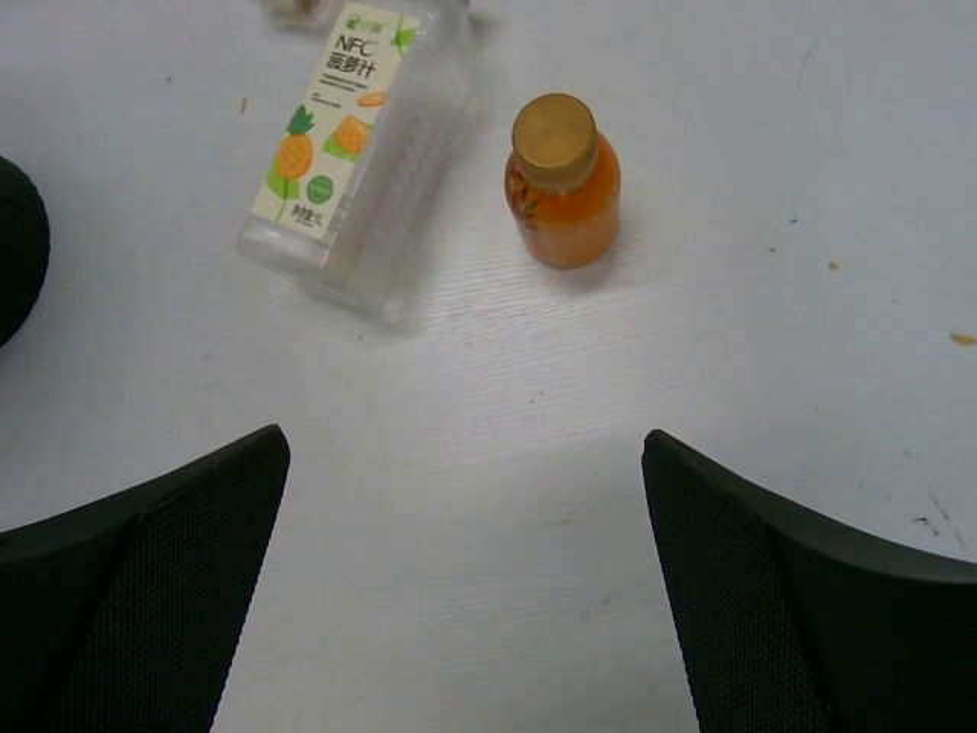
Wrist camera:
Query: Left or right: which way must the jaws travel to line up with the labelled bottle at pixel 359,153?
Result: left
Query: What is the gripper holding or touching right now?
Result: Nothing
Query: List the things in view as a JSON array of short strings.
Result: ["clear plastic bottle with a fruit label", "small orange bottle with a gold cap", "dark rounded object at the left edge", "partly visible item at the top edge", "two black gripper fingers", "white table surface"]
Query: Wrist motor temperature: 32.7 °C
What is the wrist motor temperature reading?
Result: 32.7 °C
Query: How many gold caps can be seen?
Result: One
